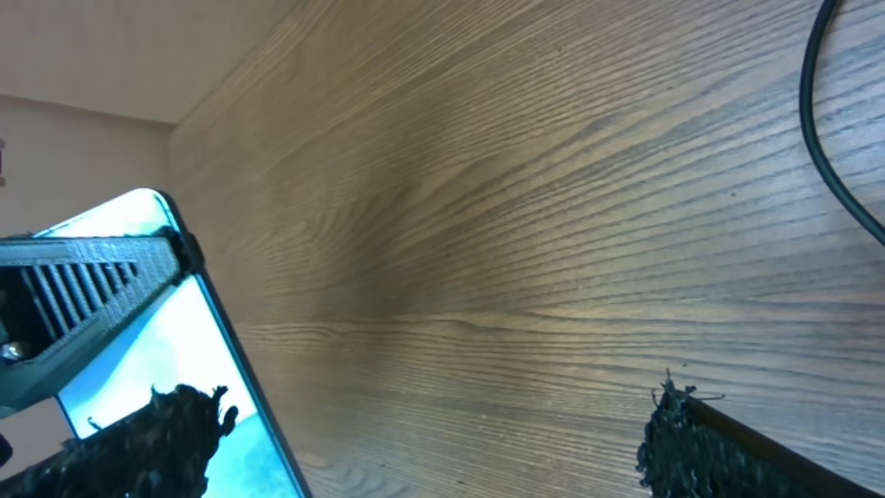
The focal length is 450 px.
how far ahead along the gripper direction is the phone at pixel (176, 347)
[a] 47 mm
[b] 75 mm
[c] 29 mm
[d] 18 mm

[b]

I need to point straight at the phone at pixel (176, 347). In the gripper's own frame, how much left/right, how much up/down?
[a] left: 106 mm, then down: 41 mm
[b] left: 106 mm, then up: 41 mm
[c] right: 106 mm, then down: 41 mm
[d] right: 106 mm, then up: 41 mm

[a]

